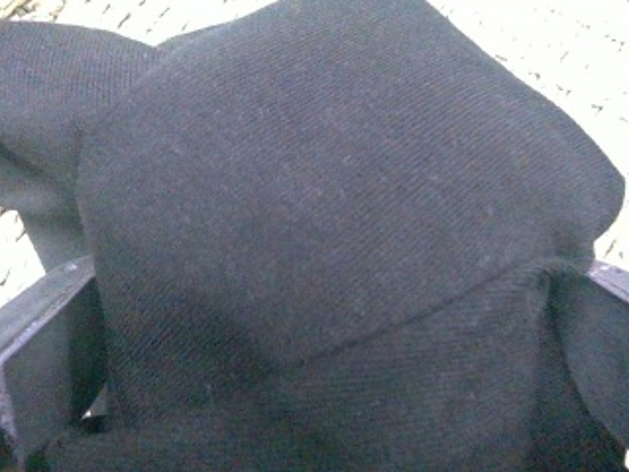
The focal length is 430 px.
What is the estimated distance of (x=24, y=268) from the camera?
11.9cm

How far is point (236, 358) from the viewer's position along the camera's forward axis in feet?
0.20

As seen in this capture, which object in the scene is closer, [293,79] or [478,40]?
[293,79]

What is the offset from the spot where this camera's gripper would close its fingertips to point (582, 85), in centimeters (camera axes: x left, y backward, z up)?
(-8.3, -2.7, 5.4)

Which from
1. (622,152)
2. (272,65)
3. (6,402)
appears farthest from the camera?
(622,152)

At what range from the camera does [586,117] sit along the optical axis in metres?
0.14

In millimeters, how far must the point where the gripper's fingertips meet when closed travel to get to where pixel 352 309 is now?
54

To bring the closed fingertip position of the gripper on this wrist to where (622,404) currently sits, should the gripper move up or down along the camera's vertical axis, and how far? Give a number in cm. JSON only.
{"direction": "down", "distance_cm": 2.1}

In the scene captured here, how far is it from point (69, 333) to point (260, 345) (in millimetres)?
32

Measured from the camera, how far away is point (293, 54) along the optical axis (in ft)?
0.24

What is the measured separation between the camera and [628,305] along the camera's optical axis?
0.07 metres

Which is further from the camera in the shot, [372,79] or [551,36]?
[551,36]

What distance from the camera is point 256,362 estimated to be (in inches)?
2.39

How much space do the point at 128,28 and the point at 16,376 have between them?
0.412 feet

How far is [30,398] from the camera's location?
2.31 inches

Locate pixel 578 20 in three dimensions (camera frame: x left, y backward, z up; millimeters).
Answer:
(-87, -145, 71)

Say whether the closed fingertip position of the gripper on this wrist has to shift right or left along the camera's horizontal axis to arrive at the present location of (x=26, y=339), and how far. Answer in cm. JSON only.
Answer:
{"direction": "left", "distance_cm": 4.3}

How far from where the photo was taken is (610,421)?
0.242 ft

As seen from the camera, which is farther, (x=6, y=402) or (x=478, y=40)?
(x=478, y=40)

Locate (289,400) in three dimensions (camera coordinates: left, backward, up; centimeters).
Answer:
(0.4, -6.0, -2.3)

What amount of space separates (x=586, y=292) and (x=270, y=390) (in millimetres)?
56

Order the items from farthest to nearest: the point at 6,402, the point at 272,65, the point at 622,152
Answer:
the point at 622,152
the point at 272,65
the point at 6,402

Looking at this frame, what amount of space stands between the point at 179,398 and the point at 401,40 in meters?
0.07

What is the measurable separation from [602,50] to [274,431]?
6.14 inches

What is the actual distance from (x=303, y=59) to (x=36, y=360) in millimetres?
65

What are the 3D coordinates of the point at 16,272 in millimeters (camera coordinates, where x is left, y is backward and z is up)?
(87, -119, -11)

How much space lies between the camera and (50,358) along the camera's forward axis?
62mm
